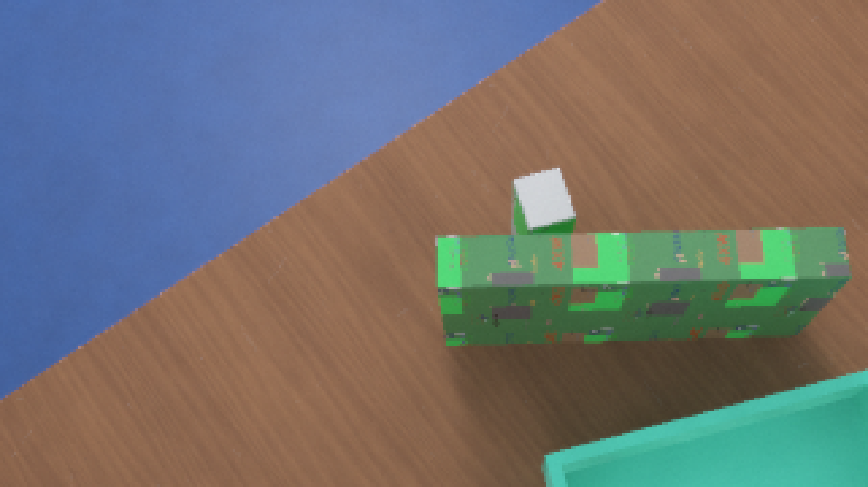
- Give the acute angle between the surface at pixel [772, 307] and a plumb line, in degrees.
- about 0 deg
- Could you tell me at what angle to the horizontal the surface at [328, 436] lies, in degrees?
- about 0 deg
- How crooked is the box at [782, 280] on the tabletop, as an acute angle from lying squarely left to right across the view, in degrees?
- about 0 deg
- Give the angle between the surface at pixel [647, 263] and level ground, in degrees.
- about 0 deg
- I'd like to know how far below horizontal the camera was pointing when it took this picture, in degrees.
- about 70 deg
